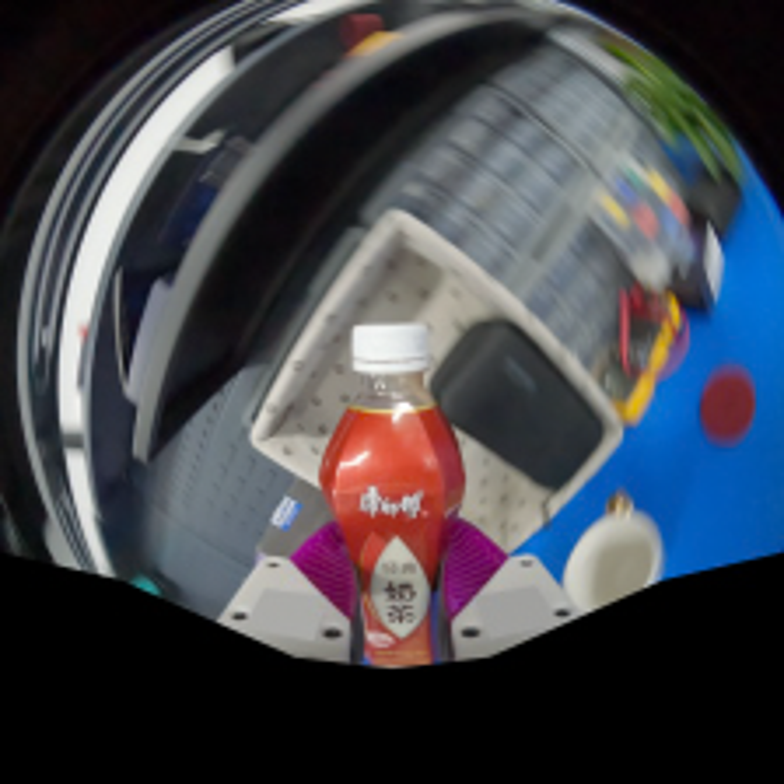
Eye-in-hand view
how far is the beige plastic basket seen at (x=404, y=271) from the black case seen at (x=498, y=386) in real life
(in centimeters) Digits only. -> 14.9
